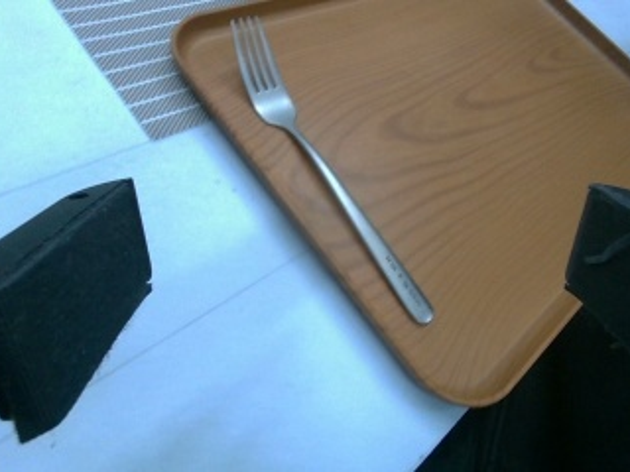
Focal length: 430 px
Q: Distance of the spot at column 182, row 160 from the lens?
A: About 22.1 cm
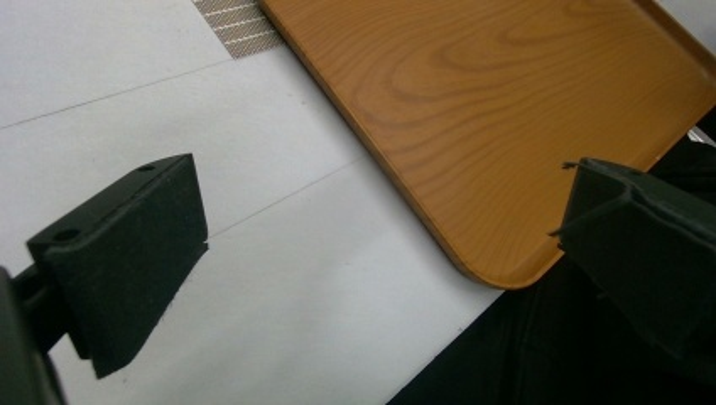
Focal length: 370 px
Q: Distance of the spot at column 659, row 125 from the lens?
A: About 30.0 cm
